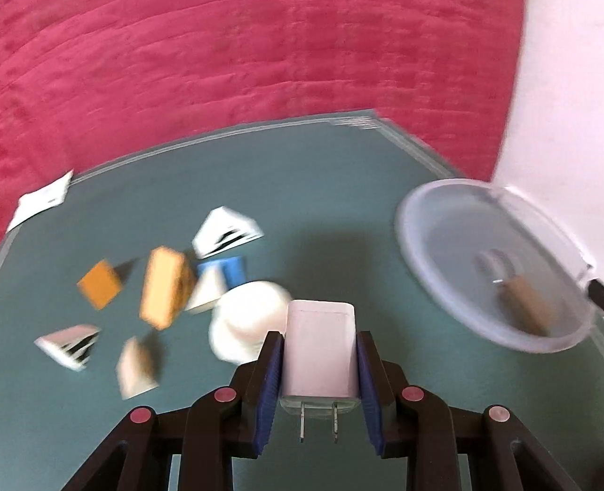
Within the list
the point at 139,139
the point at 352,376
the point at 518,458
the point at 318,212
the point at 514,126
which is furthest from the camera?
the point at 514,126

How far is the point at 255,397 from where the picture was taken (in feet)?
0.252

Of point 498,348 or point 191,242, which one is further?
point 191,242

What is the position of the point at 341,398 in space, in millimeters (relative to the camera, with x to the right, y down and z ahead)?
(14, 56, 96)

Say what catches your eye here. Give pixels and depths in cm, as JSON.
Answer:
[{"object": "beige wedge", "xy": [137, 368], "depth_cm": 15.7}, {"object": "white charger", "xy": [320, 352], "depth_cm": 10.5}]

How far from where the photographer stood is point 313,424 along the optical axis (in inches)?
6.07

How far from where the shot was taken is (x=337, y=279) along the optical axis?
0.788ft

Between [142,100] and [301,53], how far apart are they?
304mm

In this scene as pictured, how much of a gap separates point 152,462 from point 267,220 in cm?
26.2

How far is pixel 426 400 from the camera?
7.0cm

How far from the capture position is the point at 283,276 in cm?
24.4

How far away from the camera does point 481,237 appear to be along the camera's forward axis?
10.71 inches

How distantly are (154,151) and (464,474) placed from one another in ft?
1.941

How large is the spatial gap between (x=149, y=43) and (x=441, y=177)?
0.531m

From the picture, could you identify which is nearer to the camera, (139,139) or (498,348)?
(498,348)

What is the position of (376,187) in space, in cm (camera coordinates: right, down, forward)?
(9.1, -7.2, 34.7)

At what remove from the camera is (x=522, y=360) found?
0.169 m

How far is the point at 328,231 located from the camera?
0.285 metres
